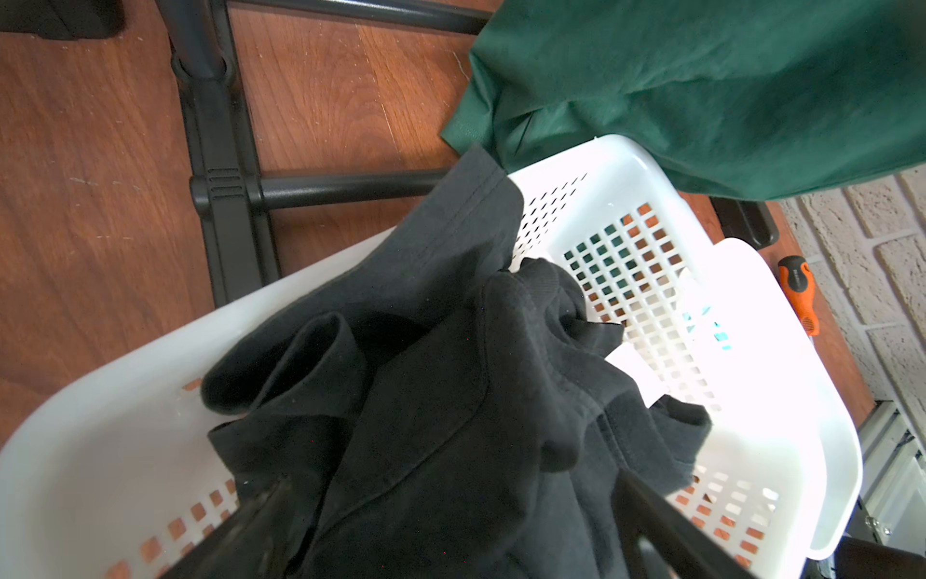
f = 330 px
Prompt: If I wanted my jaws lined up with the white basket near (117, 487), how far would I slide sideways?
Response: left 114 millimeters

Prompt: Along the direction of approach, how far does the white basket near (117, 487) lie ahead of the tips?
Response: 8 millimeters

